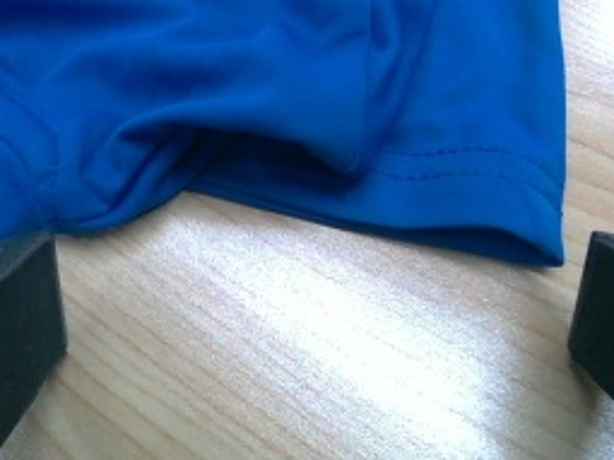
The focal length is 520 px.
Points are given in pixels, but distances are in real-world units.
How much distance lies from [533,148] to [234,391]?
0.259ft

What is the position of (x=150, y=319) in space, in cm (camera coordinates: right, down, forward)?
(-3.0, 1.7, 9.8)

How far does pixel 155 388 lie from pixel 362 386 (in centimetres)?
3.7

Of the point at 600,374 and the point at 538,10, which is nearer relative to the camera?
the point at 600,374

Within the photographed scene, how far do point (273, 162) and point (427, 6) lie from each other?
56mm

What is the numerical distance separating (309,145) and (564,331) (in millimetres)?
60

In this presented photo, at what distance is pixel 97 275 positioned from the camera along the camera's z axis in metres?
0.101

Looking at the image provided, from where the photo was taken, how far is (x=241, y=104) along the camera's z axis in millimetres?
92

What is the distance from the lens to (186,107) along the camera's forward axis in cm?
8.8

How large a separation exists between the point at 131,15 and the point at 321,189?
0.196ft

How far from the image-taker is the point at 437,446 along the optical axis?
93mm

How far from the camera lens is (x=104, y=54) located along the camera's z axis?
11.0 cm

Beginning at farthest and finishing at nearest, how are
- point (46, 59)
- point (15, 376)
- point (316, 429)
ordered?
point (46, 59) > point (316, 429) > point (15, 376)

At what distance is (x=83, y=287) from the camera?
0.100m

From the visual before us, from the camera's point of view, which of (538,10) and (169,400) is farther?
(538,10)

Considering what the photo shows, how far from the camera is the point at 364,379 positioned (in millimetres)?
96

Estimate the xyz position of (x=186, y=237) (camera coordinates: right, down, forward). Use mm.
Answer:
(-25, 1, 106)

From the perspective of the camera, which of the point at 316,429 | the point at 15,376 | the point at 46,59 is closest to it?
the point at 15,376

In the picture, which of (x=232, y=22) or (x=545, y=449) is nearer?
(x=545, y=449)

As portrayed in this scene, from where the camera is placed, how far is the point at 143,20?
0.380ft

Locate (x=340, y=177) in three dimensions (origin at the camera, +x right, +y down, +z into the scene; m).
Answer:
(0.007, -0.011, 0.109)

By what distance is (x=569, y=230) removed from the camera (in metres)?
0.112
